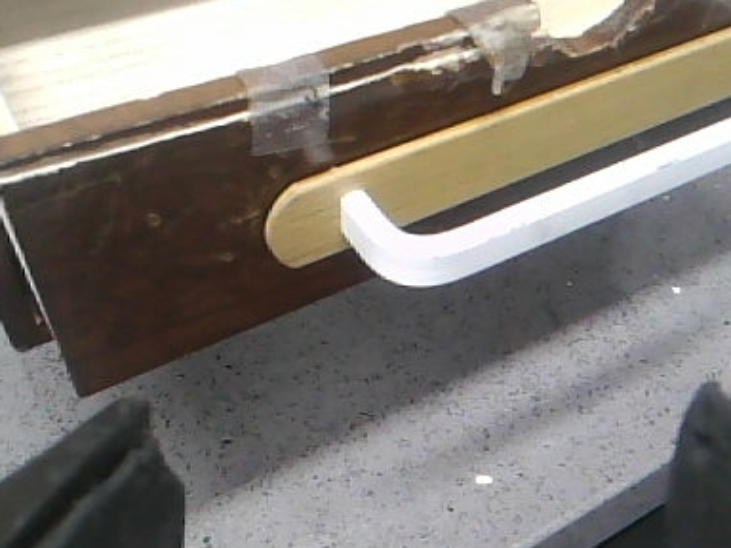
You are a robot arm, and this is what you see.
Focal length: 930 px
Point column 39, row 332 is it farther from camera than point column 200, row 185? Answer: yes
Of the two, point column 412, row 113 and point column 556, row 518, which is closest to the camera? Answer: point column 412, row 113
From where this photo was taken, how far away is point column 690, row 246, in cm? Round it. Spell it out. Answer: forty-four centimetres
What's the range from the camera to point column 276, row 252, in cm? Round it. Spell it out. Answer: twenty-four centimetres
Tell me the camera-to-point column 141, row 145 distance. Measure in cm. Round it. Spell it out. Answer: twenty-one centimetres
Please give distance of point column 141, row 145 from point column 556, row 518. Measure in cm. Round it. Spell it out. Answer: twenty-two centimetres
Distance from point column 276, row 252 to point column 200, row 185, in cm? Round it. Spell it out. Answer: three centimetres
